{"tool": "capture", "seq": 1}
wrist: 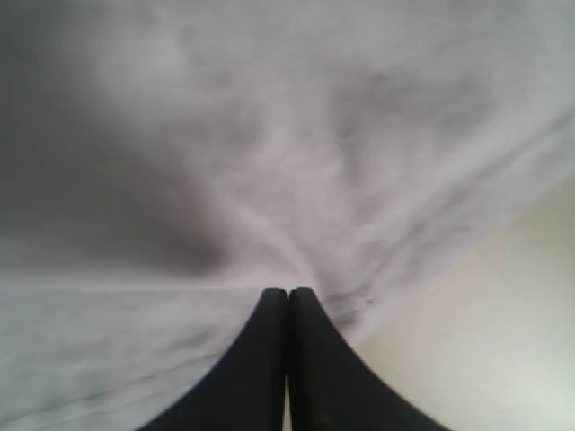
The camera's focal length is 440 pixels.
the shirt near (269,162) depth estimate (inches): 5.3
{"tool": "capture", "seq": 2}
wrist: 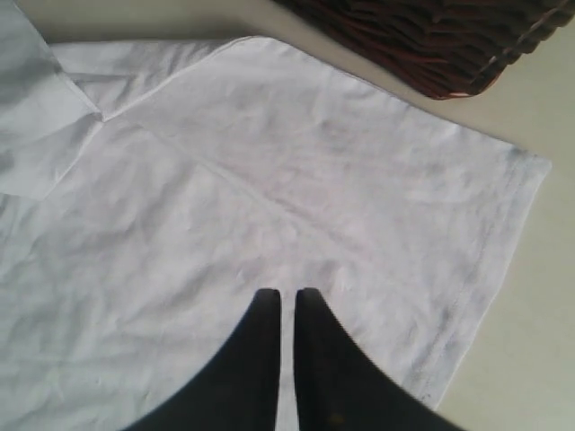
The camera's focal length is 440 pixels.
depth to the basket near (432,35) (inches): 9.6
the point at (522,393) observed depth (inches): 11.4
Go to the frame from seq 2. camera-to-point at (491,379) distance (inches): 11.5
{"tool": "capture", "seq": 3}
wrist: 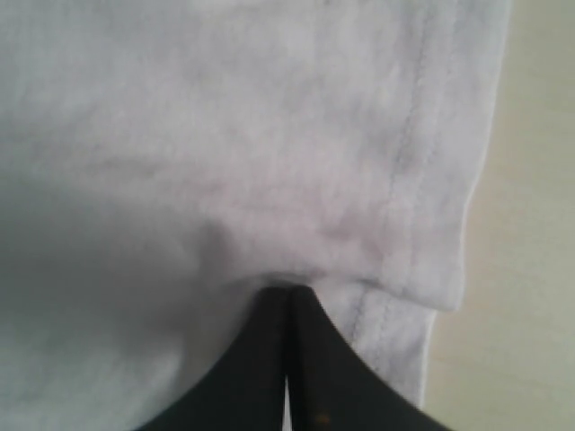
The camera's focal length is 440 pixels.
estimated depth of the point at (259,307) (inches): 4.1
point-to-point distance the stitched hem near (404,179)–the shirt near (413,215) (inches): 0.4
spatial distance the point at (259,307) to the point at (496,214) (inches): 2.8
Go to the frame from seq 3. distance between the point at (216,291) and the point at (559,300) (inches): 3.7
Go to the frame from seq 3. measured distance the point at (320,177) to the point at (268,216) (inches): 0.7
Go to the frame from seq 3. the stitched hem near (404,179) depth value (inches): 4.8
